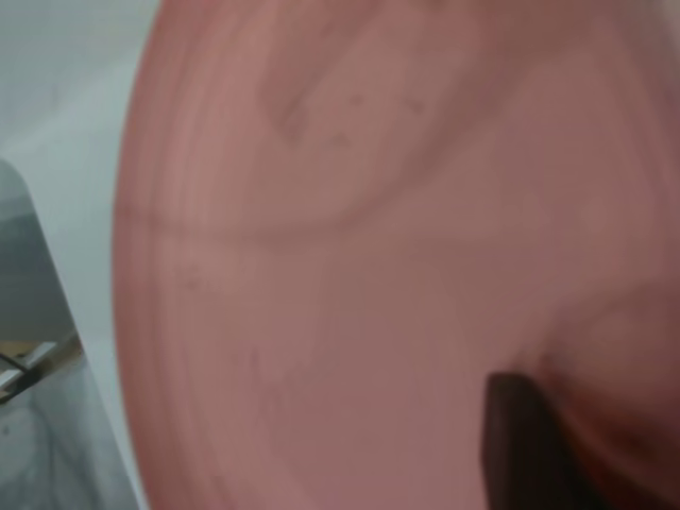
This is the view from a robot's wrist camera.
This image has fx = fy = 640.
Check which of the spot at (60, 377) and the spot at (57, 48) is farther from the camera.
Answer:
the spot at (60, 377)
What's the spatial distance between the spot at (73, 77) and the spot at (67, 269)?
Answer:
approx. 11.4 centimeters
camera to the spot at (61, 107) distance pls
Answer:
approx. 37.6 centimeters
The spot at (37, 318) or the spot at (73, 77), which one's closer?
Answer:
the spot at (73, 77)
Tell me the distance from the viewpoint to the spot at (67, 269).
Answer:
approx. 35.3 centimeters
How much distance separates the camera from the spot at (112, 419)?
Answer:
approx. 32.6 centimeters
